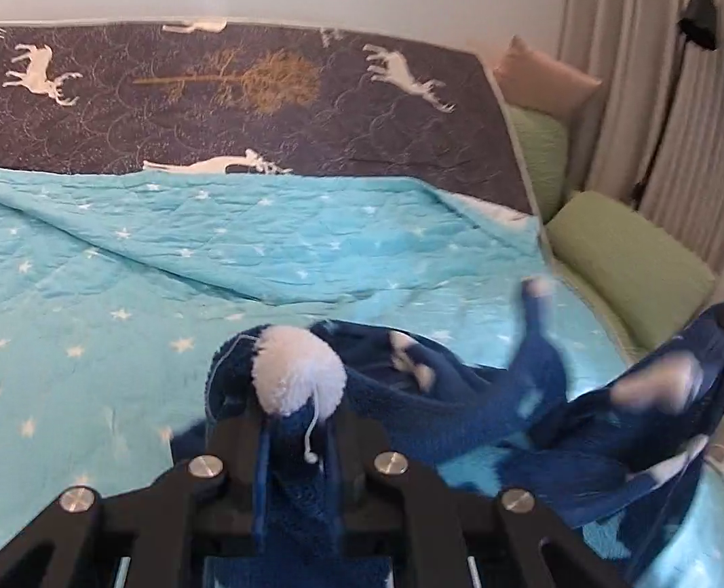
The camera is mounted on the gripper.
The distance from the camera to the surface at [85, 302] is 47.4 cm.
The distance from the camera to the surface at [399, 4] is 103.1 cm.
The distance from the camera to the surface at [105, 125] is 68.8 cm.
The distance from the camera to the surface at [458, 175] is 97.0 cm.
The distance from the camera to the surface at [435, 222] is 85.8 cm.
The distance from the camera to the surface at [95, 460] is 26.5 cm.
